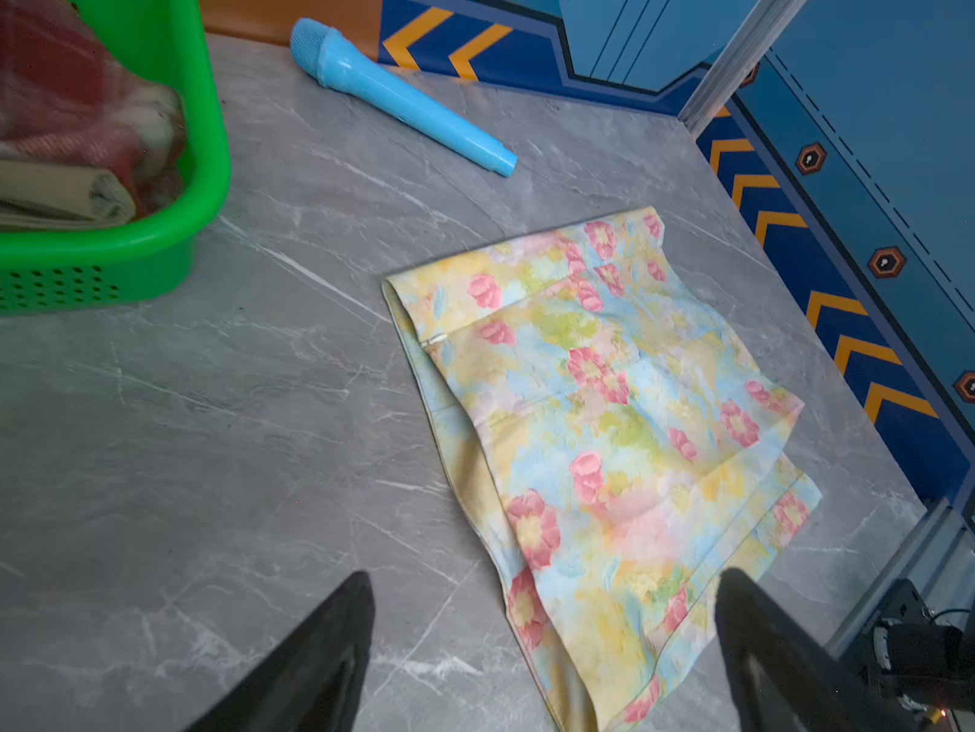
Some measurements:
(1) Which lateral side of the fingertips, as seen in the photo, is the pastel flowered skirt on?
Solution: right
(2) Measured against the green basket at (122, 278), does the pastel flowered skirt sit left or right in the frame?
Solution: right
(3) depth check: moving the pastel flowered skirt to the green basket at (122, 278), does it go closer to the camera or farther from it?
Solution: closer
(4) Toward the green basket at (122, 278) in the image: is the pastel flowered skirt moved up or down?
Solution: up
